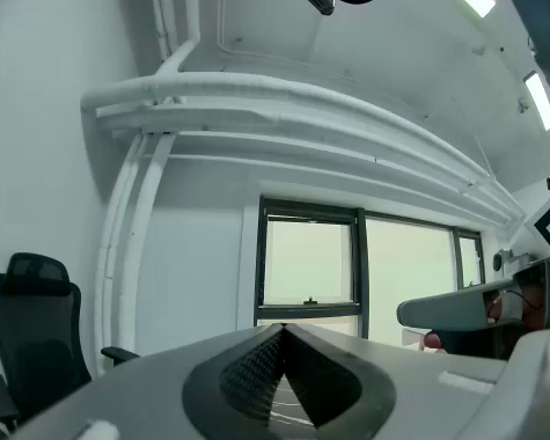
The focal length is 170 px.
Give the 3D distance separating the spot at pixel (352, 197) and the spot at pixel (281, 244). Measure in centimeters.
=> Looks like 69.6 centimetres.
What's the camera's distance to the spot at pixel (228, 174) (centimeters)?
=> About 116.8 centimetres from the camera.
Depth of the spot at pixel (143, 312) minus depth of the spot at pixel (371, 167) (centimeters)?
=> -53.2 centimetres, approximately.
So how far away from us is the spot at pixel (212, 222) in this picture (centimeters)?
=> 104.1 centimetres, roughly.
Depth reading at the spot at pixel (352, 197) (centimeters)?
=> The spot at pixel (352, 197) sits about 134.1 centimetres away.
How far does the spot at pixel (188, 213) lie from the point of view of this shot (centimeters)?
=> Roughly 103.4 centimetres.
